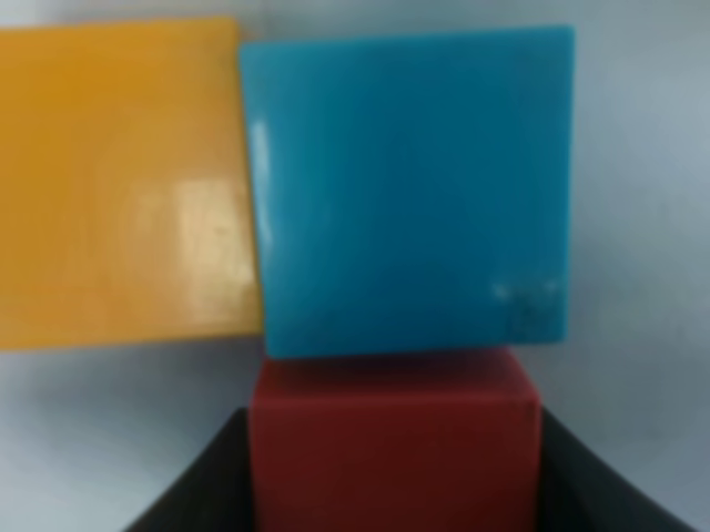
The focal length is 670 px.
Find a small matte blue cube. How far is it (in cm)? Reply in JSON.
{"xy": [408, 187], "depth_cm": 9.3}
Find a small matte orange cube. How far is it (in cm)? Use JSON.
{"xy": [122, 183], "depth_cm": 9.8}
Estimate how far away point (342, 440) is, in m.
0.10
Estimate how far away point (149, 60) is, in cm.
9.5
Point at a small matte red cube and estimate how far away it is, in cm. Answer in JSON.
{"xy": [393, 438], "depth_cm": 10.2}
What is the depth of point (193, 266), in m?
0.10
